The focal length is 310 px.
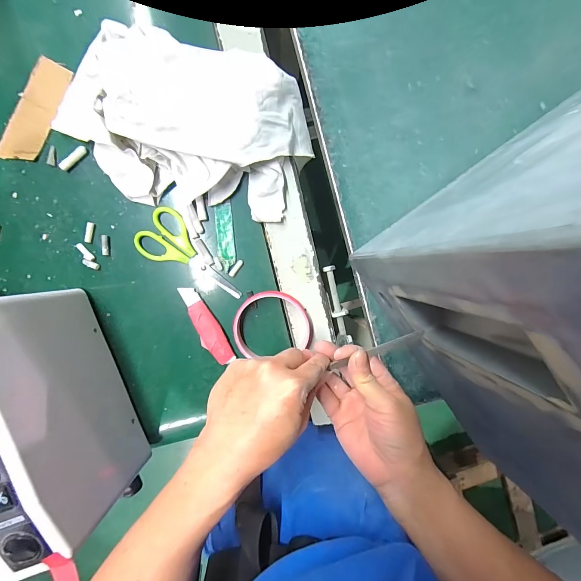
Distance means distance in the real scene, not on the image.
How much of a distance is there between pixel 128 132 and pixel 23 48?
0.632 ft

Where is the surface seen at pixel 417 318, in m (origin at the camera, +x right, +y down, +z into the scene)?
(0.121, 0.026, 0.296)

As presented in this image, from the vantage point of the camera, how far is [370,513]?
0.913 ft

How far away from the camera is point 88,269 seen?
0.35 m

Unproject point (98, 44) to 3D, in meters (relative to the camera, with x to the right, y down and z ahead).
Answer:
(-0.192, -0.246, 0.310)

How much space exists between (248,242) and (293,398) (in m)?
0.20

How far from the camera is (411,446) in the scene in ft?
0.79

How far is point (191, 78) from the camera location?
0.29 m

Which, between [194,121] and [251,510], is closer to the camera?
[251,510]

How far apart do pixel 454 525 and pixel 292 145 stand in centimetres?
36.5

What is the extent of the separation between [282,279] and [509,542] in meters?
0.28

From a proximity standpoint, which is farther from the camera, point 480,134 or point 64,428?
point 480,134

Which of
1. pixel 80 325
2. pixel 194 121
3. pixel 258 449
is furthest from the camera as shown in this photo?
pixel 80 325

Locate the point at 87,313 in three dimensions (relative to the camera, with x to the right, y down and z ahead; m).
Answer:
(-0.222, 0.025, 0.339)

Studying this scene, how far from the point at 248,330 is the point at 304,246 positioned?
0.382ft

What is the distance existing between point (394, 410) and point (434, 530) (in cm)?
8.3

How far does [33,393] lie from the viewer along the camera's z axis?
0.24 m

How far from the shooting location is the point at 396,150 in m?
0.36

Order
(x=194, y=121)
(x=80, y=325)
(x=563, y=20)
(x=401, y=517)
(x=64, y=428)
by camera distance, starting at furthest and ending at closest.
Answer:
(x=563, y=20) → (x=80, y=325) → (x=194, y=121) → (x=64, y=428) → (x=401, y=517)

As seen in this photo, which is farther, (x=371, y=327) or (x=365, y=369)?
(x=371, y=327)

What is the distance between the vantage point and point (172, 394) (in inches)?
14.47

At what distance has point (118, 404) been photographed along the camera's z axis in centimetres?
33.9

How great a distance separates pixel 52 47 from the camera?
1.102 ft
